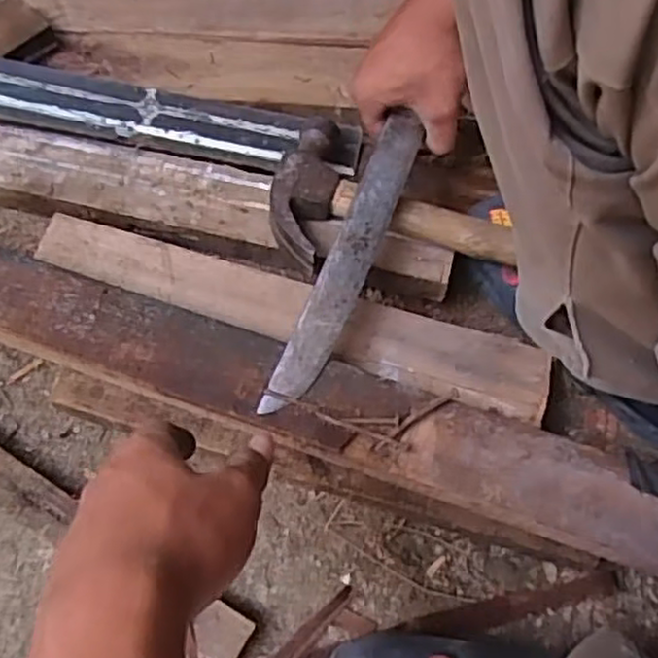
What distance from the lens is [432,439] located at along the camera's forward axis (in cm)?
46.7

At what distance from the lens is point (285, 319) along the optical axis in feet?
1.731

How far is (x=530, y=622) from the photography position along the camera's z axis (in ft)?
1.638

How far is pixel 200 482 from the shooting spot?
0.265 meters

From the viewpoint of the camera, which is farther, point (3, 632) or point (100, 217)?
point (100, 217)

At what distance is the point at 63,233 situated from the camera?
0.539 metres

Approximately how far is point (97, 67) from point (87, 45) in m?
0.027

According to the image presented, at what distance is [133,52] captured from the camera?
23.70 inches

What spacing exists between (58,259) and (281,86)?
0.235m

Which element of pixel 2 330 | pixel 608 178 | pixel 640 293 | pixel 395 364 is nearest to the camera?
pixel 608 178

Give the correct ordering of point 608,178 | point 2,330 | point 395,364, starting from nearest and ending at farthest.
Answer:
point 608,178
point 2,330
point 395,364

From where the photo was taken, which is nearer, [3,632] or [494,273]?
[3,632]

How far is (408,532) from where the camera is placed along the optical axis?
0.517 metres

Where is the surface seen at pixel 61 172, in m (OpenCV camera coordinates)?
(-0.213, -0.125, 0.559)

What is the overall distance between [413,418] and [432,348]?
0.238 feet

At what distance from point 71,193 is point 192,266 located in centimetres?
11.7

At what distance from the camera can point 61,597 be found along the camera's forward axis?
21.3 cm

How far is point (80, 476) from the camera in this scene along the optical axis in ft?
1.681

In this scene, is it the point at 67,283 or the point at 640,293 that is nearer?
the point at 640,293

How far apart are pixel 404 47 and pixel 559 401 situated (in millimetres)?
294

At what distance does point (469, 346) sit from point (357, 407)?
0.108 meters

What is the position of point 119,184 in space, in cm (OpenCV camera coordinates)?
(-16.7, -11.5, 55.7)

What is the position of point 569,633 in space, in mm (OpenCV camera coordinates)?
(166, 210, 500)
